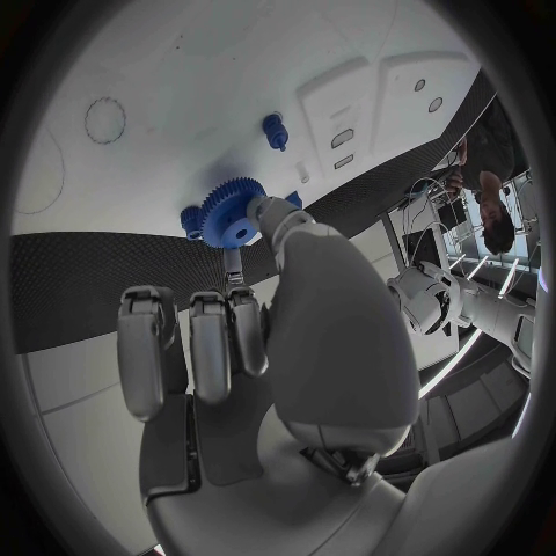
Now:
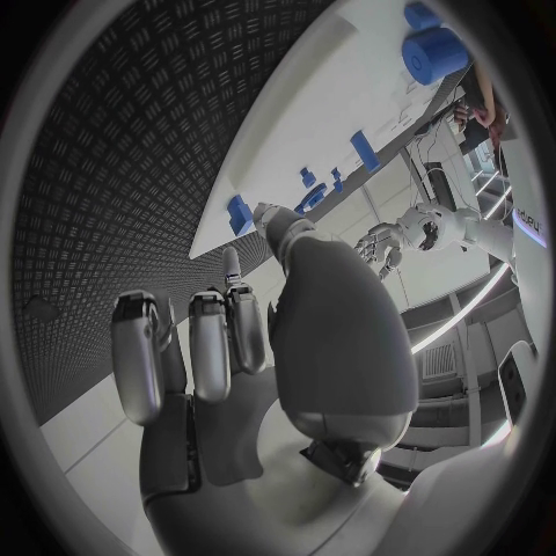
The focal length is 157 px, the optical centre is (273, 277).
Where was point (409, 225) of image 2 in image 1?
[412, 293]
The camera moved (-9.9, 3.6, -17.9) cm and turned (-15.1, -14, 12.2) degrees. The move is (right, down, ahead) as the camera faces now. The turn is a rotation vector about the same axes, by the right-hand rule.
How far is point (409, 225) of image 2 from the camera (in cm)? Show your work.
Same point in image 1: (412, 293)
Lens distortion: too large to triangulate
Depth by eye ≈ 29.5 cm
